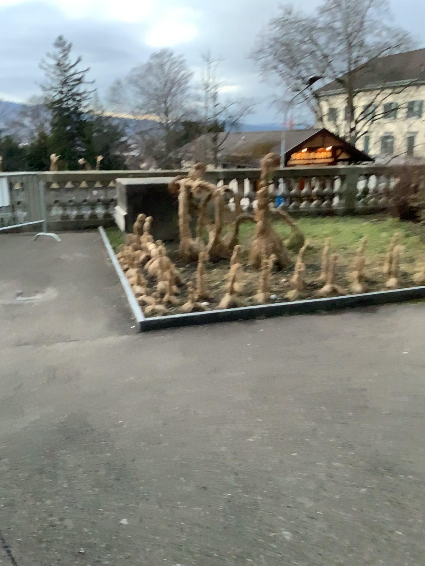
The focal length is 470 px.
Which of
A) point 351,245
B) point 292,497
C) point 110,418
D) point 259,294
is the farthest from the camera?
point 351,245

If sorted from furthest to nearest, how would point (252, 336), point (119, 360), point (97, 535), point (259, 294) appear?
1. point (259, 294)
2. point (252, 336)
3. point (119, 360)
4. point (97, 535)

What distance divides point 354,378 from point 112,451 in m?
1.59

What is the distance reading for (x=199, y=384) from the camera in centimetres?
298

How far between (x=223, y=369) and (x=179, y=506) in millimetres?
1286

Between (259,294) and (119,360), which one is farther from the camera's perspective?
(259,294)

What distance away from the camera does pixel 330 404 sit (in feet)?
8.96

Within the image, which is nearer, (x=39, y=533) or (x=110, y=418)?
(x=39, y=533)

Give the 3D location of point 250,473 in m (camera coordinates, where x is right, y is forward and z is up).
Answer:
(0.18, 2.17, -0.90)

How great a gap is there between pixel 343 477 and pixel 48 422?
1.54 m

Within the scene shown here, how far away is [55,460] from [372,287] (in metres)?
3.53

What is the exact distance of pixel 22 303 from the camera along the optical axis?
14.7 ft

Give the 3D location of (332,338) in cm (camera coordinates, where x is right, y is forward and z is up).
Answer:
(94, 366, -48)

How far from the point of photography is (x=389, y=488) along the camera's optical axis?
6.78 ft

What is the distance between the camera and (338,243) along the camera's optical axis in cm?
498

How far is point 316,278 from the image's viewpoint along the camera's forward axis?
15.8ft

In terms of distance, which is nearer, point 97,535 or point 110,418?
point 97,535

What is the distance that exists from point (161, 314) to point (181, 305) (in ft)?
0.89

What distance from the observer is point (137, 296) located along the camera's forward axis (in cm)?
448

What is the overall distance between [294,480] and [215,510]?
1.32 feet

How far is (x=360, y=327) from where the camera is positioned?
386cm

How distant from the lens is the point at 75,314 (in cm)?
423

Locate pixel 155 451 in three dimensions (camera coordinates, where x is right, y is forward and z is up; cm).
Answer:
(-28, 232, -86)
